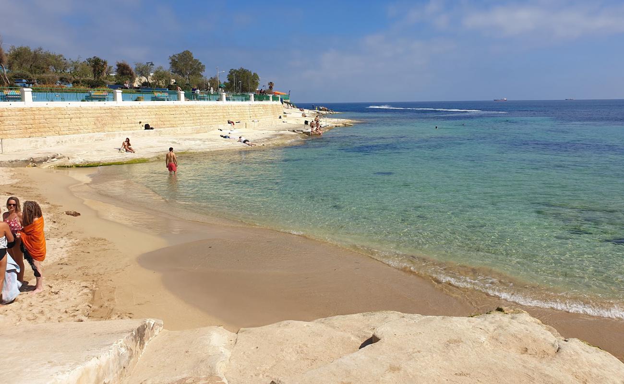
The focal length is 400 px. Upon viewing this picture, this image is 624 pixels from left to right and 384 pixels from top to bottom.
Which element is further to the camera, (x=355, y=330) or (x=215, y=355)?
(x=355, y=330)

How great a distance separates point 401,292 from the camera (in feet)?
23.8

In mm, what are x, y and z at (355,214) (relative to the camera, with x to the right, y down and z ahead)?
(1323, 694, 12227)

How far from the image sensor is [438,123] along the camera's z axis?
66.6m

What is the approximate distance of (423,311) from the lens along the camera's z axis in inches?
258

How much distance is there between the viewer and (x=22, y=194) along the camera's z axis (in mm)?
13250

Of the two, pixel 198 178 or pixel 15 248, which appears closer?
pixel 15 248

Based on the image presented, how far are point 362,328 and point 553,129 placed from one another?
55.6 meters

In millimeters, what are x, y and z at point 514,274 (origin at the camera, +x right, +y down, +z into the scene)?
(4019, 1635, 7977)

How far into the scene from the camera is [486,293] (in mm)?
7207

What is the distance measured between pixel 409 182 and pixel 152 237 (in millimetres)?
11310

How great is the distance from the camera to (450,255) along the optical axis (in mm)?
8930

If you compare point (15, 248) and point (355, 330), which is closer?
point (355, 330)

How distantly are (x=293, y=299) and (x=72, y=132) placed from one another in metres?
23.2

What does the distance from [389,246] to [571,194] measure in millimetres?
9709

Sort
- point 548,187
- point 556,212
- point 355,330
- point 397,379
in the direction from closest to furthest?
point 397,379 < point 355,330 < point 556,212 < point 548,187

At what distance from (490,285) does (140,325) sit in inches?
238

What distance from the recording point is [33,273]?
7.18 meters

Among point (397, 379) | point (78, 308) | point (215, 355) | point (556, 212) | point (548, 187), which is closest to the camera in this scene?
point (397, 379)

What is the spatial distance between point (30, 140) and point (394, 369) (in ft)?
80.3

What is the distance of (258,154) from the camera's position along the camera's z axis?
89.9 ft

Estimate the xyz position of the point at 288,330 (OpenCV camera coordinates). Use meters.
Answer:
(-0.28, 1.65, 4.77)

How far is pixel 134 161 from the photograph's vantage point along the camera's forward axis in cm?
2205
